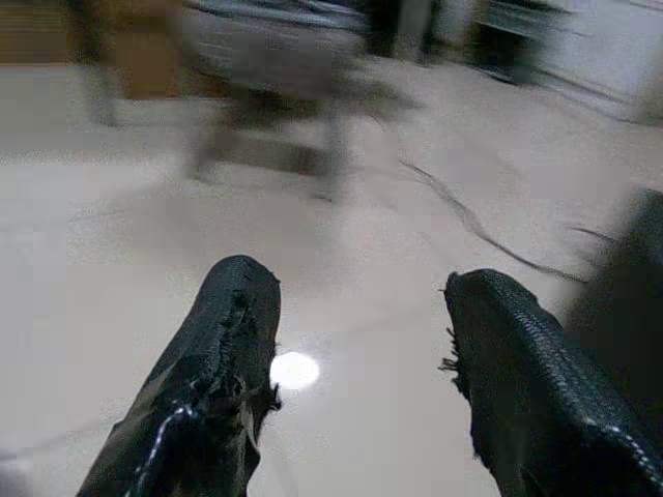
(1) Work out how far point column 59, row 242 is from the camera's viewpoint. (Unit: cm)
Solution: It's roughly 91.8 centimeters from the lens.
(2) What is the depth value of point column 323, row 59, in cm?
Solution: Roughly 89.4 centimeters from the viewpoint.
(3) Distance, point column 59, row 242 to point column 529, row 258, in cm?
Solution: Estimated: 109.4 centimeters.
(4) When you look at this picture and think about how far things are from the camera, which would you say is nearer, point column 191, row 30 or point column 529, row 258?
Solution: Point column 191, row 30, by the look of it.
(5) How far into the scene is point column 27, row 208, counting from the camera, in cm?
Solution: 99.1 centimeters.
(6) Say the depth of point column 196, row 16. (Unit: cm)
Solution: 90.9 centimeters.
